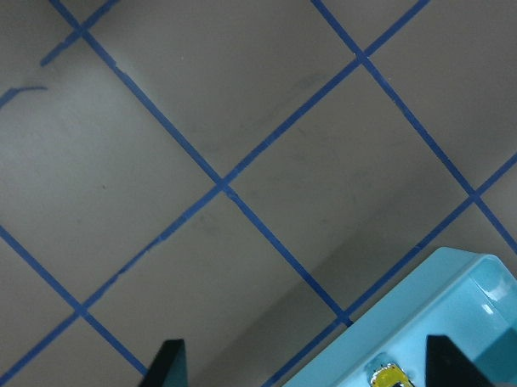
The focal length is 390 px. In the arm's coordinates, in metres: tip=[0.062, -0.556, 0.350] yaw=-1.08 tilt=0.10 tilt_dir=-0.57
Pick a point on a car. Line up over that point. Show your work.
Car: at (392, 385)
Going straight down, the gripper lands at: (260, 237)
Error right in the image ≈ 0.165 m
Error up in the image ≈ -0.196 m
Image right, in the arm's axes = (cos(yaw), sin(yaw)) = (cos(-1.08), sin(-1.08)) = (0.471, -0.882)
Image up, in the arm's axes = (-sin(yaw), cos(yaw)) = (0.882, 0.471)
Move = error right · image right + error up · image up = 0.165 · (0.471, -0.882) + (-0.196) · (0.882, 0.471) = (-0.095, -0.238) m
New position = tip + move = (0.062, -0.556) + (-0.095, -0.238) = (-0.033, -0.794) m
Distance to move = √((-0.095)² + (-0.238)²) = 0.256 m
Lined up before the move (within 0.02 m)? 0.256 ≥ 0.02, so no
